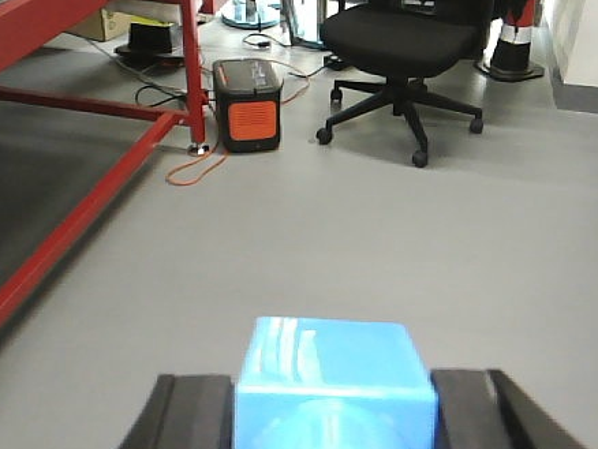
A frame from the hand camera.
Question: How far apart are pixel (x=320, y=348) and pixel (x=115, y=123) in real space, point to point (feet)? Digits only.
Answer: 8.6

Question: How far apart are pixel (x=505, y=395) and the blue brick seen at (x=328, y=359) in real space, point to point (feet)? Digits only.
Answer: 0.1

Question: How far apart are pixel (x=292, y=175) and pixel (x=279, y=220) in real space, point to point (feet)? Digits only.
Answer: 0.9

